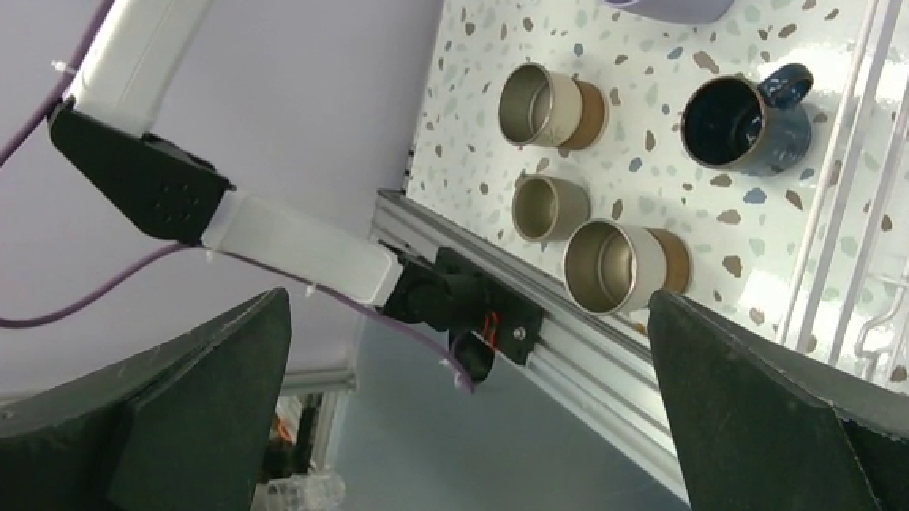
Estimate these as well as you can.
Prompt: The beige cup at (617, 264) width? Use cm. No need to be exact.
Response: about 6cm

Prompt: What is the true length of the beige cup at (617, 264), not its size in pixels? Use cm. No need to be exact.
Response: about 10cm

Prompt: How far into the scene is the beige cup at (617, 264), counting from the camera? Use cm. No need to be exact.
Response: about 54cm

